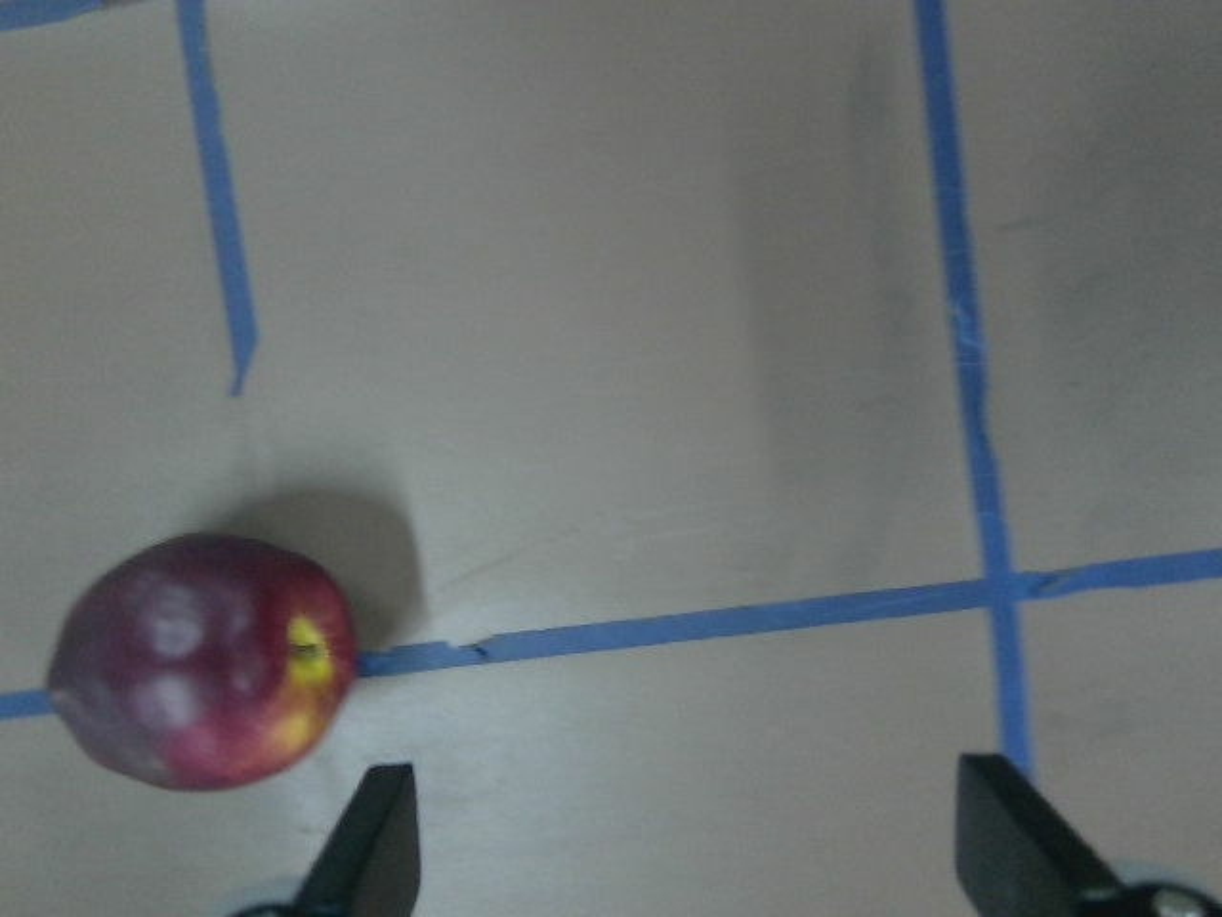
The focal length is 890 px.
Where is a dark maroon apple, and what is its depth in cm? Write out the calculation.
Position in the image: (205, 660)
Edges: (68, 617), (336, 706)
Apparent size = √((336 - 68)² + (706 - 617)²) = 282 px
Physical size ≈ 8.3 cm
Depth = focal length × physical size / apparent size = 890 × 8.3 / 282 = 26.2 cm
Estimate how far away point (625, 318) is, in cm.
29.6
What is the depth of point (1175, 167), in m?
0.28
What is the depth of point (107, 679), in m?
0.25
